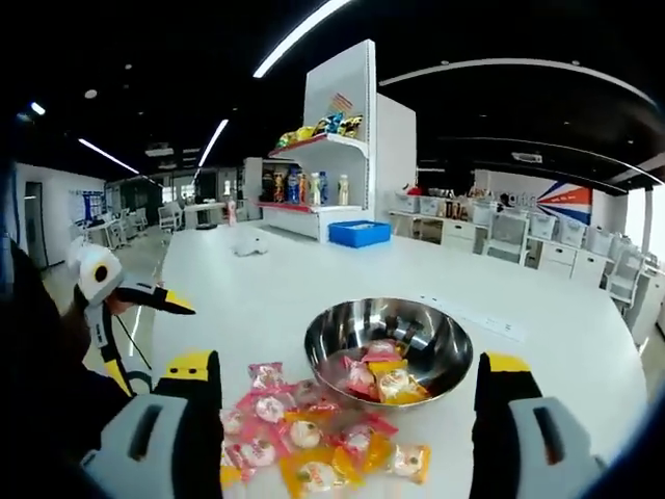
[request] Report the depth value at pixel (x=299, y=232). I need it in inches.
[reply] 46.9 inches
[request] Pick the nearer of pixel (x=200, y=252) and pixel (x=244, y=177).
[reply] Pixel (x=200, y=252)
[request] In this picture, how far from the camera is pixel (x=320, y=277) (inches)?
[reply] 25.4 inches
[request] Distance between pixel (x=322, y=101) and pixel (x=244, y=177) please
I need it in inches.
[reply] 256.8 inches
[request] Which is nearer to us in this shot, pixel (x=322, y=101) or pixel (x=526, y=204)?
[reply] Pixel (x=322, y=101)
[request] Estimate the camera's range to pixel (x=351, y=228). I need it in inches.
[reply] 38.2 inches
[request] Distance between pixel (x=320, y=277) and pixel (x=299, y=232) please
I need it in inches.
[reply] 23.6 inches
